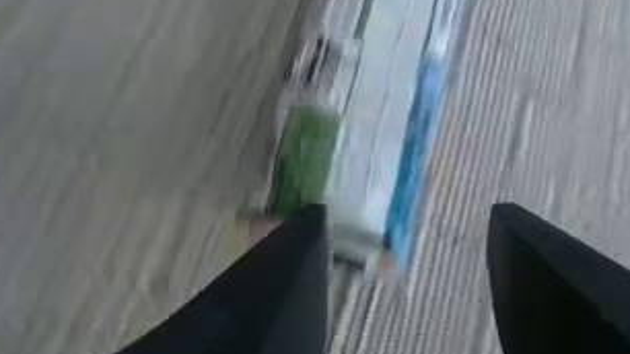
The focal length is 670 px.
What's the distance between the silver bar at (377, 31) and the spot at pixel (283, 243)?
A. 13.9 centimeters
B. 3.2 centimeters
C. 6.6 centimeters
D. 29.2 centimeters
C. 6.6 centimeters
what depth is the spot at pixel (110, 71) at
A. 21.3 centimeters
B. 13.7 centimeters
B. 13.7 centimeters
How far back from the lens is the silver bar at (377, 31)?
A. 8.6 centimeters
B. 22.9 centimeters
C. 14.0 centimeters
C. 14.0 centimeters
